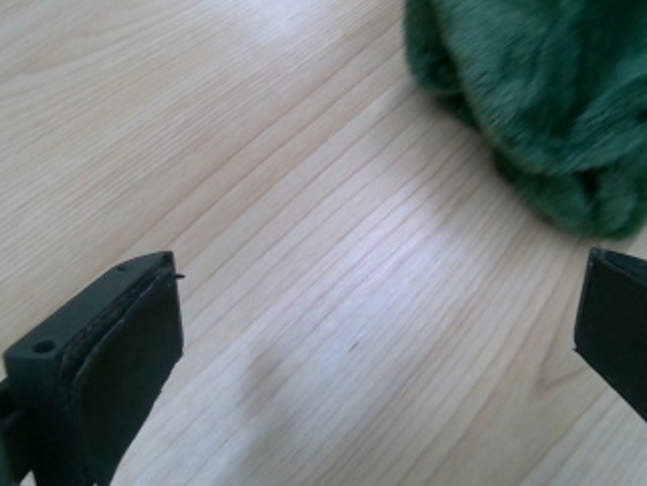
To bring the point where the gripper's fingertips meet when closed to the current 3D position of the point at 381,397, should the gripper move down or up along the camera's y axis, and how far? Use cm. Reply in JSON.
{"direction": "down", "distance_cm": 4.0}

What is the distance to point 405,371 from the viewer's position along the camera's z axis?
0.446 feet

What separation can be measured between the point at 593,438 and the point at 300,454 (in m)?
0.09

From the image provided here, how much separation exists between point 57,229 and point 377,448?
0.446 feet

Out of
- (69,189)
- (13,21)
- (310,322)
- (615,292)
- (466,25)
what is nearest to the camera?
(615,292)

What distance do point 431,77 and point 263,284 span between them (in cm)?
9.2

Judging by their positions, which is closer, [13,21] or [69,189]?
[69,189]

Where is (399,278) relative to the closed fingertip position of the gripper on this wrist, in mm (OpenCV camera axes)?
(14, 4, 34)

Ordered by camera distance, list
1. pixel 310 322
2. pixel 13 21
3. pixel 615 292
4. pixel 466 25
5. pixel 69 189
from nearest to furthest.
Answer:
pixel 615 292
pixel 466 25
pixel 310 322
pixel 69 189
pixel 13 21

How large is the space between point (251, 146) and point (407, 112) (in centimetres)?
6.2

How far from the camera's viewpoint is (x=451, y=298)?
14.3cm

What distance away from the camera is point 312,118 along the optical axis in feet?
0.57

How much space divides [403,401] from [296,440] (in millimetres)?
34

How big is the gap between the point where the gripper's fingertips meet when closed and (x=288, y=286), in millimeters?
43

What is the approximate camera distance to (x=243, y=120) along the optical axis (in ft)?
0.58

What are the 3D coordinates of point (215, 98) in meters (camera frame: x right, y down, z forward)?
(-0.044, -0.059, 0.181)

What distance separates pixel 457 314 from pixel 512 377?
0.080ft

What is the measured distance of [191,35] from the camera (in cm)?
19.5

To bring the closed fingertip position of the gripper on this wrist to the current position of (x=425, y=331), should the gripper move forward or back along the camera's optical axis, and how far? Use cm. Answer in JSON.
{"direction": "forward", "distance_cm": 2.7}

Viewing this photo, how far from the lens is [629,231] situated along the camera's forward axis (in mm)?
133

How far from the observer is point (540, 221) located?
150 mm

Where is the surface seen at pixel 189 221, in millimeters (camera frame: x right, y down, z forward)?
(-49, -8, 161)

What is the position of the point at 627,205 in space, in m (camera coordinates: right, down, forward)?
(0.090, -0.011, 0.127)

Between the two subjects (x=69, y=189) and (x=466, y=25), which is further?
(x=69, y=189)

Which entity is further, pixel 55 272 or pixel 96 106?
pixel 96 106

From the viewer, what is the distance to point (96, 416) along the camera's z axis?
0.06m

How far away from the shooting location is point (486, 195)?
0.16 m
